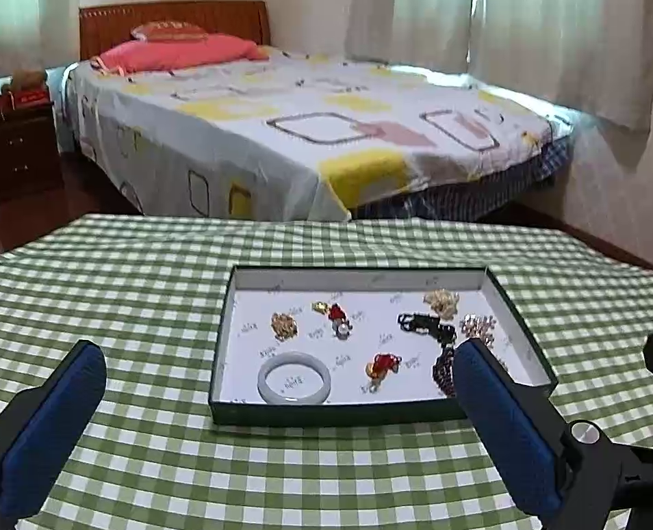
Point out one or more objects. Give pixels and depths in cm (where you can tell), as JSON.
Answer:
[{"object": "dark bead necklace", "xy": [441, 332]}, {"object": "pale jade bangle", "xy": [293, 381]}, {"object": "bed", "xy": [315, 126], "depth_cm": 92.3}, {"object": "dark shallow tray", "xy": [348, 412], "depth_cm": 34.3}]

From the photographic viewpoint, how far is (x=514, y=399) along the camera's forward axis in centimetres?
8.7

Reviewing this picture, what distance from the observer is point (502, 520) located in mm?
276

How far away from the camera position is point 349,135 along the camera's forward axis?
895 millimetres

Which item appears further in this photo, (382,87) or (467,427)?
(382,87)

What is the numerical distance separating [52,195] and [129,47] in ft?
2.919

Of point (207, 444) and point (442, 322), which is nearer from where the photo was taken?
point (207, 444)

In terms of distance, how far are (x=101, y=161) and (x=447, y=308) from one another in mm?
1597

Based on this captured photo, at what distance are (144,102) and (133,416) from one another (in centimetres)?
111.8

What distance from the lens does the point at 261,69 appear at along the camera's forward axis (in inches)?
71.34

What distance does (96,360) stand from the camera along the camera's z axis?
99mm

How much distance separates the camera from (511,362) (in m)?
0.432

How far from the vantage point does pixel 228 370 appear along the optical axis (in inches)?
15.75

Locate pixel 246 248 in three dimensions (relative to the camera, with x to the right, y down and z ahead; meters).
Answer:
(-0.114, -0.023, 0.593)

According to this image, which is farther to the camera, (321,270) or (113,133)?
(113,133)

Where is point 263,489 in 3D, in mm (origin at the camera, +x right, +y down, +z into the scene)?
(-45, 179, 298)

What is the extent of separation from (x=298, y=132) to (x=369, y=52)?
153.5 cm

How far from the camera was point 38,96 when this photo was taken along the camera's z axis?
161.5cm
